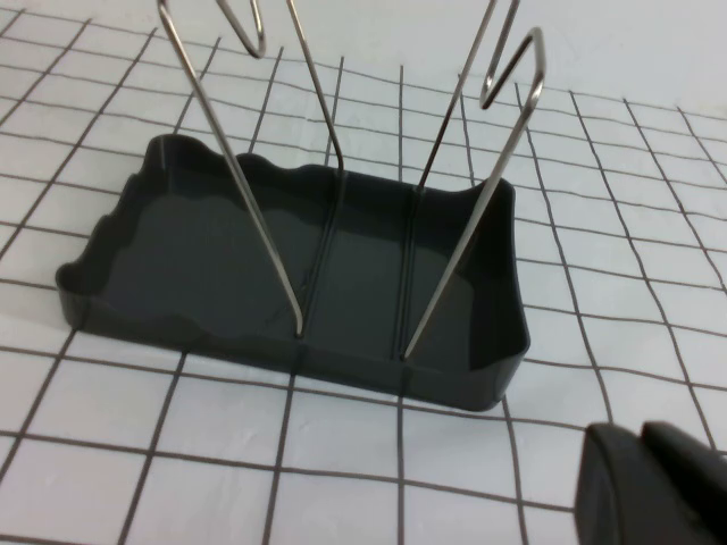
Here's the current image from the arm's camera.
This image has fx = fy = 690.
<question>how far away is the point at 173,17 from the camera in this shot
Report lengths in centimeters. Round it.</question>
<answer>Approximately 56 cm</answer>
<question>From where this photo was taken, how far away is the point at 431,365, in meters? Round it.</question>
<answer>Approximately 0.34 m</answer>
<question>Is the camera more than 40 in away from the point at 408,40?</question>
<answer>No</answer>
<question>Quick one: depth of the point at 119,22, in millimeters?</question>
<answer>Approximately 548 mm</answer>
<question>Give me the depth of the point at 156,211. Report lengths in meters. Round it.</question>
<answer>Approximately 0.39 m</answer>
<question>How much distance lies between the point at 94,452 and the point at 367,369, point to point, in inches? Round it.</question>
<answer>Approximately 5 in</answer>
